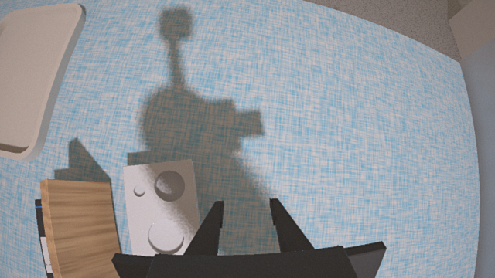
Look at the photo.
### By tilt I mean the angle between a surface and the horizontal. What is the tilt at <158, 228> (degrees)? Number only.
0

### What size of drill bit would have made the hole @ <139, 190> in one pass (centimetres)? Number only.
1.1

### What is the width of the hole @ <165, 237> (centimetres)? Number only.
3.3

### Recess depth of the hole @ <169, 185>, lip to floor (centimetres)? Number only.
1.1

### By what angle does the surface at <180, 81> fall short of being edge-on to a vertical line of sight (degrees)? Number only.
90

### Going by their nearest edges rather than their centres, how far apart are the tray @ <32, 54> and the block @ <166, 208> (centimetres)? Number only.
11.8

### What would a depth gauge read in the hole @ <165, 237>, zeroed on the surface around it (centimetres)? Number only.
0.5

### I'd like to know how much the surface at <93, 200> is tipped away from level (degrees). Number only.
64

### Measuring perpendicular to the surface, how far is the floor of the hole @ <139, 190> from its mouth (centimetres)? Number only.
0.4

